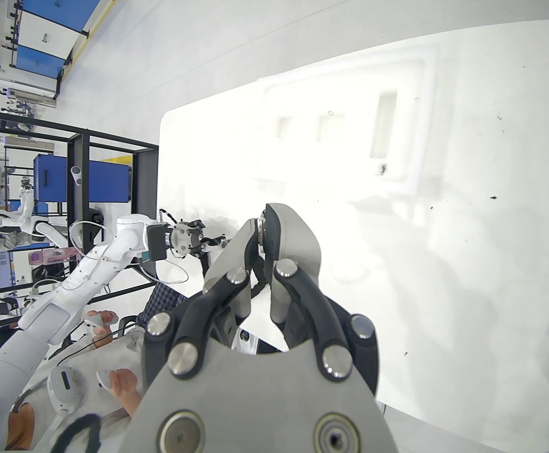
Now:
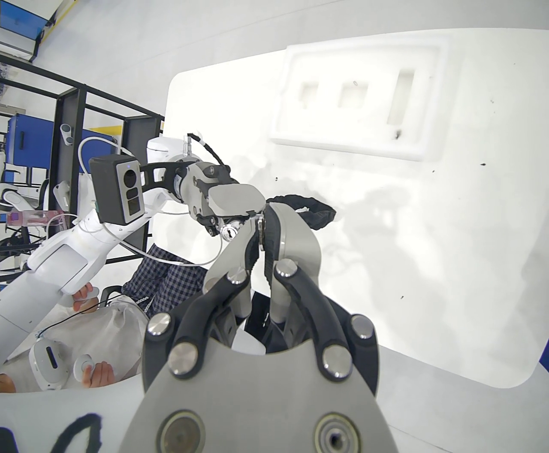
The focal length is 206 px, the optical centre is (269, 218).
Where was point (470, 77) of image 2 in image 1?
[468, 91]
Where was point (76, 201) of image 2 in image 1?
[89, 239]
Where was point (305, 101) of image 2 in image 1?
[282, 135]
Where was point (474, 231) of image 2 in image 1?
[485, 279]
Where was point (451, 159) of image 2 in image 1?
[452, 193]
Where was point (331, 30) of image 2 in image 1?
[324, 39]
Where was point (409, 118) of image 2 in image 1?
[395, 149]
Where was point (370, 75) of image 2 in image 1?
[347, 102]
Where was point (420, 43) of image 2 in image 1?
[401, 59]
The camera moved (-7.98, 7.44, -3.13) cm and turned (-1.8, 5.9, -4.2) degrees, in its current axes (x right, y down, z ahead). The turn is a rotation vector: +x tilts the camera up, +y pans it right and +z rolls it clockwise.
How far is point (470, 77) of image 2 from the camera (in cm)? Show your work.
Same point in image 1: (468, 91)
Lens distortion: too large to triangulate
Estimated depth: about 31.0 cm
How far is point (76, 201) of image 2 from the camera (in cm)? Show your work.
Same point in image 1: (89, 239)
Lens distortion: too large to triangulate
Estimated depth: about 84.1 cm
